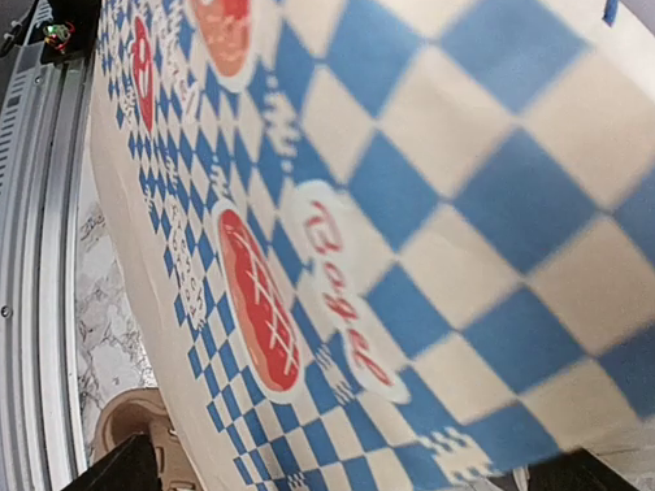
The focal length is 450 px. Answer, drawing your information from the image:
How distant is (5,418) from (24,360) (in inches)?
2.21

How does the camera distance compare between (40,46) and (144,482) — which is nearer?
(144,482)

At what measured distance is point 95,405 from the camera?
1.008 ft

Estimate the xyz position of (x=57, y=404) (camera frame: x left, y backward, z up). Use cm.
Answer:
(22.1, -30.7, -13.1)

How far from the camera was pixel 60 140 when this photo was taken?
0.40m

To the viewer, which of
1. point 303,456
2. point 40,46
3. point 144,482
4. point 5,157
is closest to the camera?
point 144,482

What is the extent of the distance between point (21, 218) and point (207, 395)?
1.095 feet

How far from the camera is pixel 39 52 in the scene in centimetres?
45.1

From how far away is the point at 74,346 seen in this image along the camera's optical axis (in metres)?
0.32

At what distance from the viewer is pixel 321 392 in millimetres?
93

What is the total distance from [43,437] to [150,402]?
0.420ft

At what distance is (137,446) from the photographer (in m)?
0.09

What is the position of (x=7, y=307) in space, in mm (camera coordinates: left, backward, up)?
(290, -332, -57)

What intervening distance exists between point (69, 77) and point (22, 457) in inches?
15.69

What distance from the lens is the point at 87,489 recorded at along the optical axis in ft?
0.22

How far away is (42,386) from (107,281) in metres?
0.11

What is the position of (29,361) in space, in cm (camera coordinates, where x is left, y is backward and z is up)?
(25.6, -31.8, -10.0)

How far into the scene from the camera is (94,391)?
1.021 ft

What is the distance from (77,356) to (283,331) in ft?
1.00

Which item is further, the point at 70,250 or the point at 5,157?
the point at 5,157

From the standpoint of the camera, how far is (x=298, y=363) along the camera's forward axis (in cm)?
9.8

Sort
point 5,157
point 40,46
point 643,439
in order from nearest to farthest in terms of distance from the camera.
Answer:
point 643,439 < point 5,157 < point 40,46
